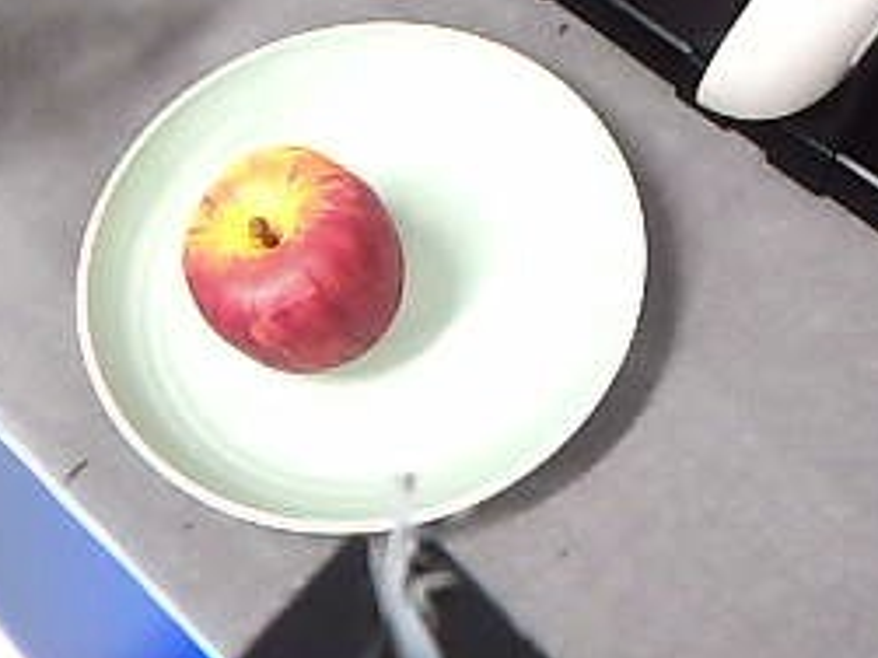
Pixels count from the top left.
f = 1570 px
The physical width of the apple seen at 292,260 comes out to 2.9 inches.
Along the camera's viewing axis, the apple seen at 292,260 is 19.8 inches out.
